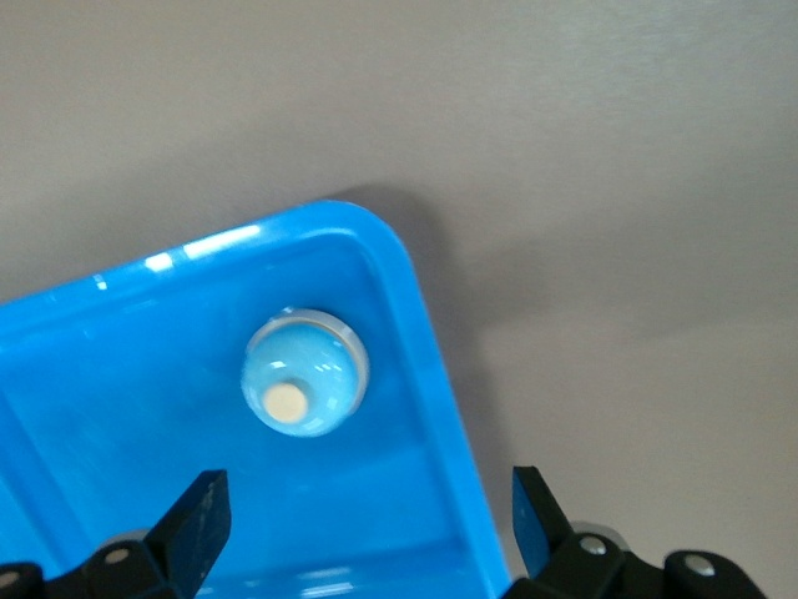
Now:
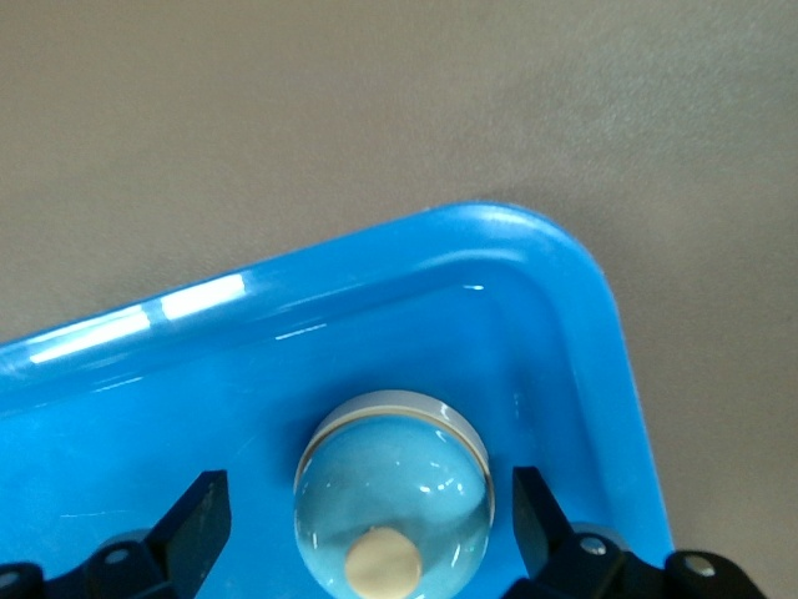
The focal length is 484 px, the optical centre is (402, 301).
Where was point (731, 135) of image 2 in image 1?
[511, 150]
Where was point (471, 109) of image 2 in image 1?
[347, 131]
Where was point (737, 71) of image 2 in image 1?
[513, 109]
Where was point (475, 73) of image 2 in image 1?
[348, 108]
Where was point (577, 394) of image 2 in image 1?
[396, 311]
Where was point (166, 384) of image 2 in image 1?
[169, 304]
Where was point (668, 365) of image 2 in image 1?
[478, 296]
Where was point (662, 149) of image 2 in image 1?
[468, 158]
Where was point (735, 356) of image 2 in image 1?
[519, 291]
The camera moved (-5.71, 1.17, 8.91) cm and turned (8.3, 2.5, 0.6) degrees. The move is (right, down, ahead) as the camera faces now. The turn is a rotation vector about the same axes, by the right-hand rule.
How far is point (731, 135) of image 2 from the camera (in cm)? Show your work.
In image 1: (511, 150)
Lens distortion: small
Corrected for the turn = (511, 150) rotated by (-8.3, -2.5, -0.6) degrees = (485, 224)
Disparity in x = 485 − 731 = -246 px
Pixels from centre = 485 − 402 = 83 px
Depth = (focal length × move right − pixels from centre × move ahead) / disparity = (484 × (-5.71) − 83 × 8.91) / (-246) = (-2763.64 − 739.53) / (-246) = -3503.17 / (-246) = 14.2 cm
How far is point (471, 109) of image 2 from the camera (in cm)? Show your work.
In image 1: (347, 131)
Lens distortion: small
Corrected for the turn = (347, 131) rotated by (-8.3, -2.5, -0.6) degrees = (327, 206)
Disparity in x = 327 − 471 = -144 px
Pixels from centre = 327 − 402 = -75 px
Depth = (focal length × move right − pixels from centre × move ahead) / disparity = (484 × (-5.71) − (-75) × 8.91) / (-144) = (-2763.64 − (-668.25)) / (-144) = -2095.39 / (-144) = 14.6 cm
